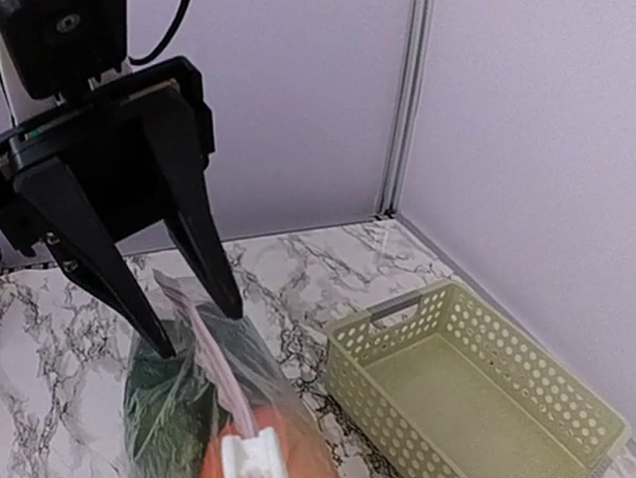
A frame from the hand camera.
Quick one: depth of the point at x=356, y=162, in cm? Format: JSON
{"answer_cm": 90.6}

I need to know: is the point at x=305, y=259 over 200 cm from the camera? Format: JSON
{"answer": false}

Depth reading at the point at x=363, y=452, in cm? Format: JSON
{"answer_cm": 45.3}

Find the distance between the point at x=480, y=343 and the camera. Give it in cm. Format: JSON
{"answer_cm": 56.3}

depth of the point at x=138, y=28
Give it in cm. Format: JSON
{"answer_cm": 61.3}

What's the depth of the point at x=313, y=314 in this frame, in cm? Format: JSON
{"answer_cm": 63.3}

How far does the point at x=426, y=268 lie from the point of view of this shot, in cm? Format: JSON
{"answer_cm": 76.8}

